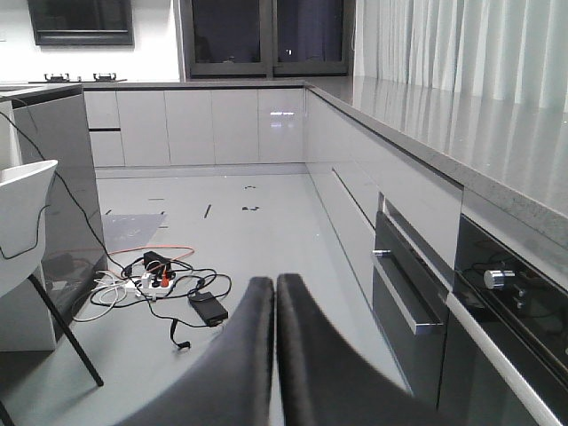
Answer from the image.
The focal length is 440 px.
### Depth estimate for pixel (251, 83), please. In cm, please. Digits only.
377.1

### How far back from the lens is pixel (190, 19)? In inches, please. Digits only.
164.6

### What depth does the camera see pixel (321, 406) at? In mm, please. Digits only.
62

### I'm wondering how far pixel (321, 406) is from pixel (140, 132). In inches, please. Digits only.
156.4

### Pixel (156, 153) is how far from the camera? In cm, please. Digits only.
388.4

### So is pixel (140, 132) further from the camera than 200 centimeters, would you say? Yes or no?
yes

